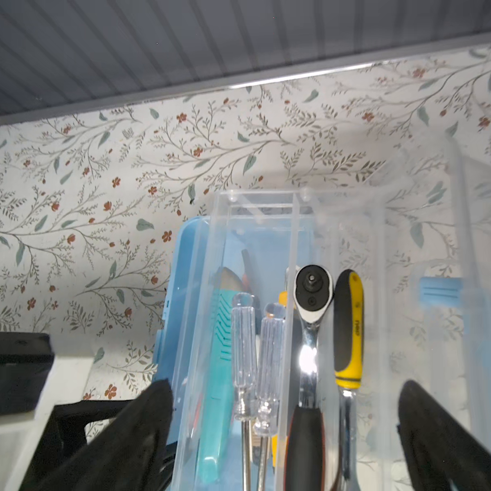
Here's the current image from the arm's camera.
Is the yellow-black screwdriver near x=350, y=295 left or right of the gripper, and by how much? 42 mm to the right, approximately.
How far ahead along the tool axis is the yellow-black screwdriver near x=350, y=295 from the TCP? The yellow-black screwdriver near x=350, y=295: 78 mm.
